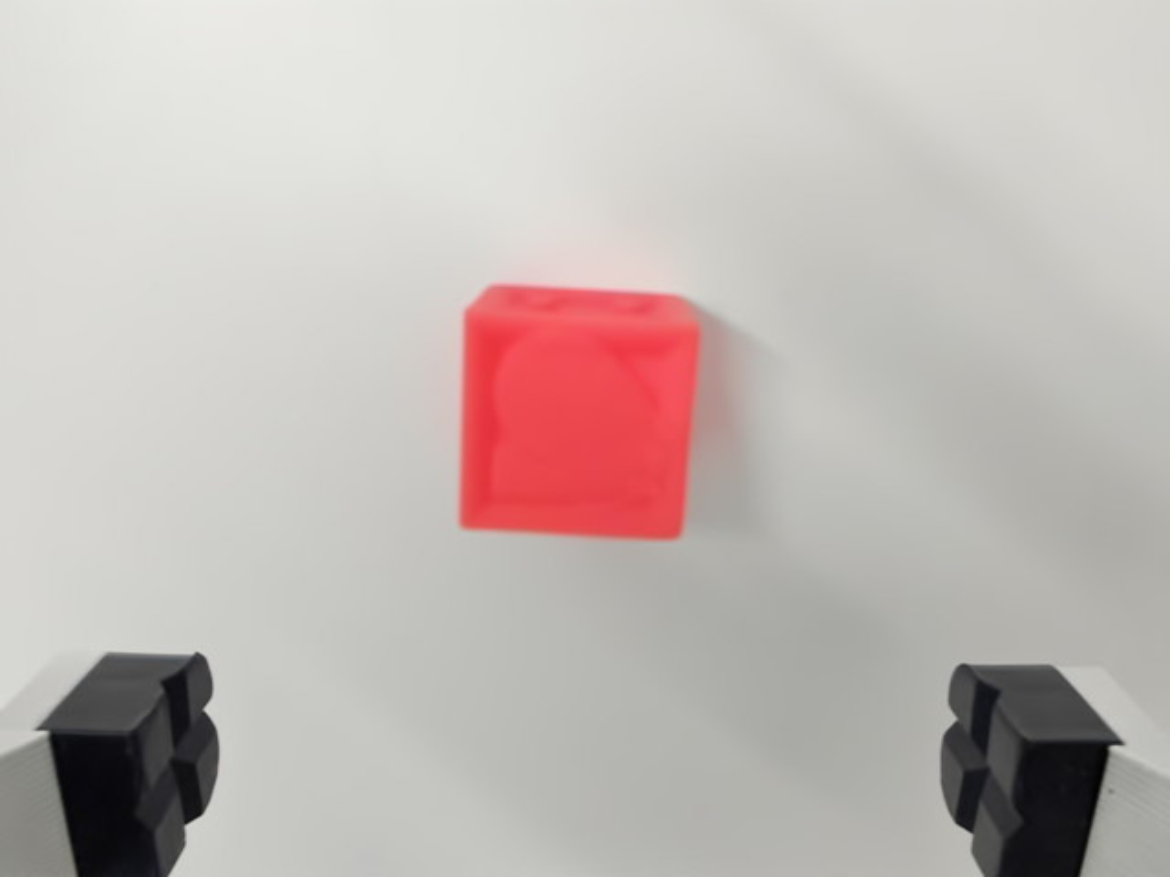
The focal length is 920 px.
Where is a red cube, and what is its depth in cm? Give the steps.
Pixel: (578, 375)
Opposite edges: (466, 405), (690, 418)
Span in pixels = √((690 − 466)² + (418 − 405)²) = 224 px
Physical span ≈ 5.3 cm
Depth = focal length × physical span ÷ span in pixels = 920 × 5.3 ÷ 224 = 21.8 cm
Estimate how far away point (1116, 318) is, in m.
0.27
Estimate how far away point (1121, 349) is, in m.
0.27
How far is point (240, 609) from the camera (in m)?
0.28
